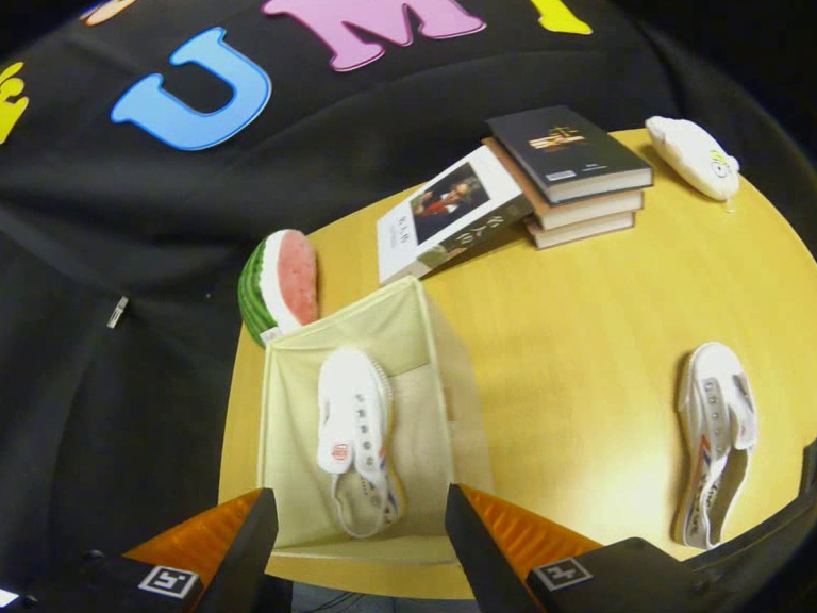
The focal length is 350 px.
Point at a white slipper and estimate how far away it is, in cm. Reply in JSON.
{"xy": [354, 383], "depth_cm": 38.0}
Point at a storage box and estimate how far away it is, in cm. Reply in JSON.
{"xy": [392, 325], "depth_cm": 36.0}
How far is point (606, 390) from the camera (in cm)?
32.3
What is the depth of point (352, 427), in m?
0.375
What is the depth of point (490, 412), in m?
0.397
